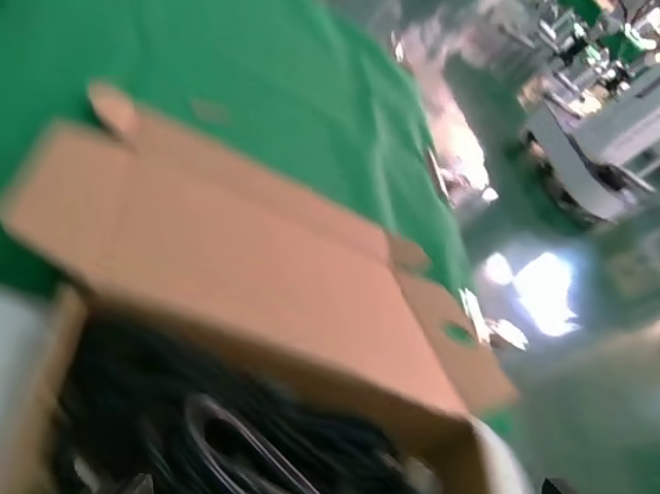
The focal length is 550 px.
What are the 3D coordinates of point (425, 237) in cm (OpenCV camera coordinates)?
(9.6, -1.0, 55.8)

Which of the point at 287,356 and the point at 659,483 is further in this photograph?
the point at 659,483

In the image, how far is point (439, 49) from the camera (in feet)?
13.229

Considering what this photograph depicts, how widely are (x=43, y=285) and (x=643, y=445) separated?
2.670 m

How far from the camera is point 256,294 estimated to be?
304 millimetres

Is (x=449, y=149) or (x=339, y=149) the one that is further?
(x=449, y=149)

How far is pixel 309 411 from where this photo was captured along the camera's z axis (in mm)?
288

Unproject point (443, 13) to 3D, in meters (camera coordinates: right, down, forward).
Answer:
(0.958, -1.980, 4.659)

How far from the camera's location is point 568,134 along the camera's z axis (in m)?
3.334

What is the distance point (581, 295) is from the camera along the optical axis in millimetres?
2872

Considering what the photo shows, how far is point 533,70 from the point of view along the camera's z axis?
209.43 inches

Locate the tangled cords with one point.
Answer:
[284,476]

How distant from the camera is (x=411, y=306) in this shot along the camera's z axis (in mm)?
412

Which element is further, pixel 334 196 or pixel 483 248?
pixel 483 248

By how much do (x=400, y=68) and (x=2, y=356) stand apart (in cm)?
67.2

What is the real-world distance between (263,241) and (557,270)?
2.807 metres

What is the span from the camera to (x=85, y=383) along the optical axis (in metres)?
0.237

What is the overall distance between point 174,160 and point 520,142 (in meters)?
3.774
